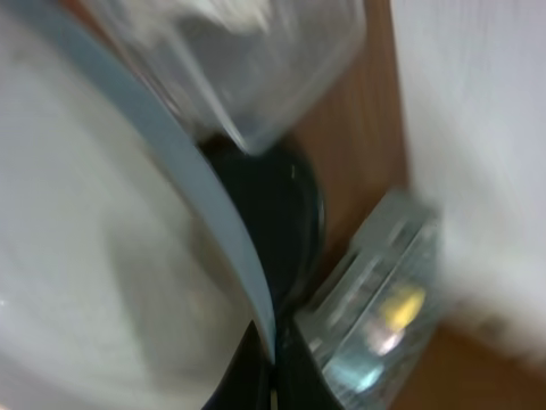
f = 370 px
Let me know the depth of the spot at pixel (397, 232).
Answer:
71.2 cm.
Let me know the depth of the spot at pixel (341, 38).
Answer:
37.4 cm.
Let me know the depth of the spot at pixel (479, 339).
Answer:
111.2 cm.
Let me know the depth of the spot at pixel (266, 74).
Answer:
41.4 cm.
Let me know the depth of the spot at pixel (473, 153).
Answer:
65.4 cm.
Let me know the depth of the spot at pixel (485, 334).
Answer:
106.7 cm.
